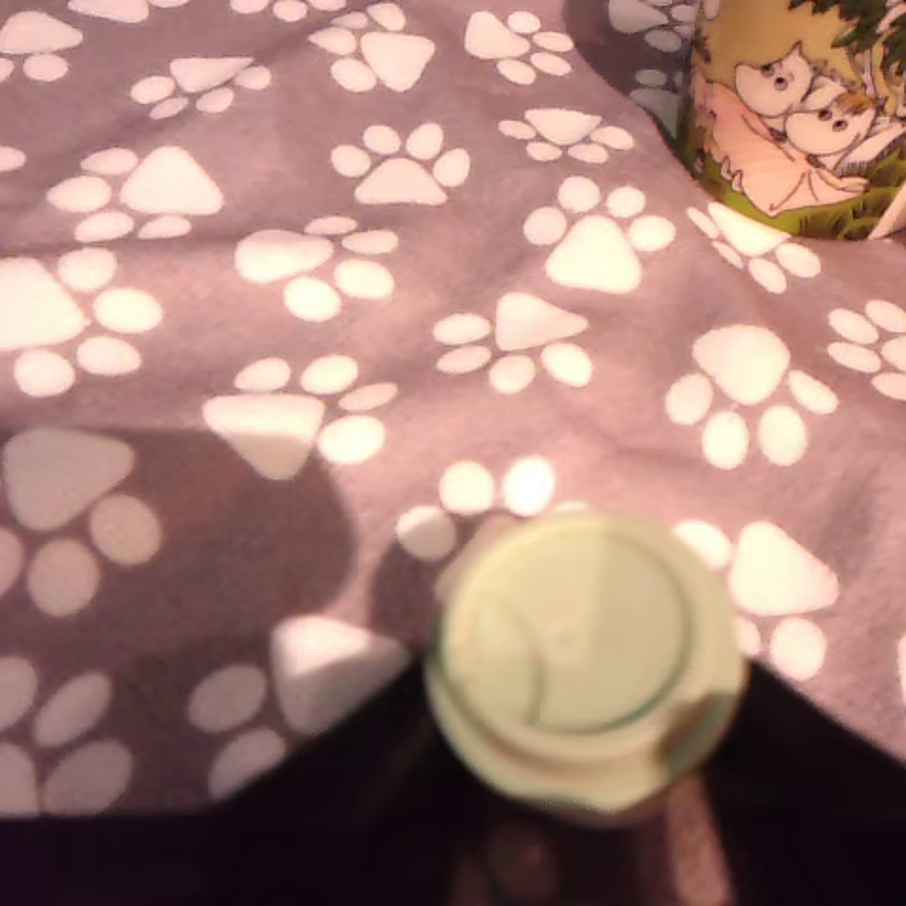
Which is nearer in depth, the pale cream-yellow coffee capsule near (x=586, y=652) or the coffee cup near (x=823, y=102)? the pale cream-yellow coffee capsule
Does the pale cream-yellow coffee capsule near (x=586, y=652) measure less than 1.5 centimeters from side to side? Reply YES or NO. NO
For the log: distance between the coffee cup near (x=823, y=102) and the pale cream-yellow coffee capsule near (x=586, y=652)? 142 millimeters
